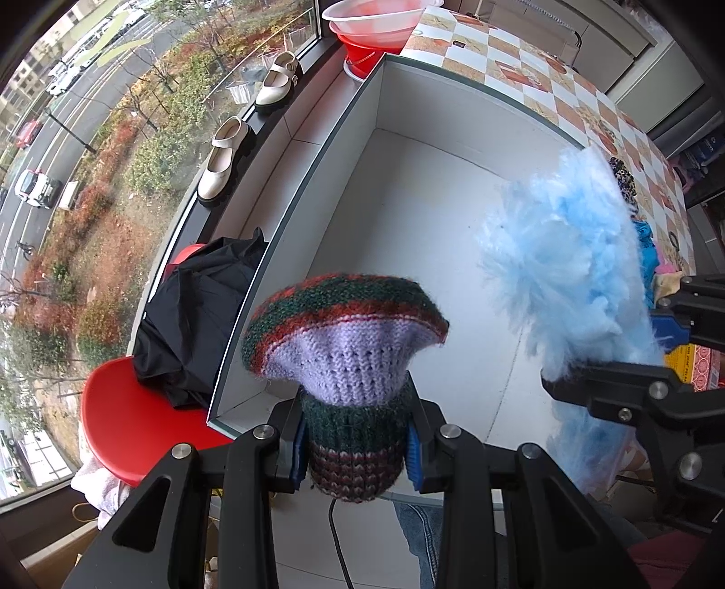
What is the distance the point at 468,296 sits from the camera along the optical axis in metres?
0.226

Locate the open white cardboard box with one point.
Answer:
(345, 136)

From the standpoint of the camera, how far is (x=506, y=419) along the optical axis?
214 millimetres

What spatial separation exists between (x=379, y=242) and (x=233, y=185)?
58.6 centimetres

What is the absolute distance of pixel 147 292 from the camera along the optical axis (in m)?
0.598

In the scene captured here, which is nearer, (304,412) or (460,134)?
(304,412)

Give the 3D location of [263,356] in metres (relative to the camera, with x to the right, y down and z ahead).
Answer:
(-0.028, 0.015, 0.082)

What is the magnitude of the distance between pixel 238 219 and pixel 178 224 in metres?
0.181

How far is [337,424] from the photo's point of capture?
2.92 inches

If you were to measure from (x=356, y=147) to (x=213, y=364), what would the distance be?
13.50 inches

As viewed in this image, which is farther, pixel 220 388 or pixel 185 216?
pixel 185 216

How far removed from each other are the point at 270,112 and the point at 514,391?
0.881m

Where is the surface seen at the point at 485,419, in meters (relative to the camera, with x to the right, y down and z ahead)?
(0.116, 0.097, 0.214)

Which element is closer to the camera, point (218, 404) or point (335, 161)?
point (218, 404)

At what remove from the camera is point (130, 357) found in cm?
37.7

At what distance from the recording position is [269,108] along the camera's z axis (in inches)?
25.07

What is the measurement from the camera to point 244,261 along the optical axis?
41.5 centimetres

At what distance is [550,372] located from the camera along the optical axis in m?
0.070
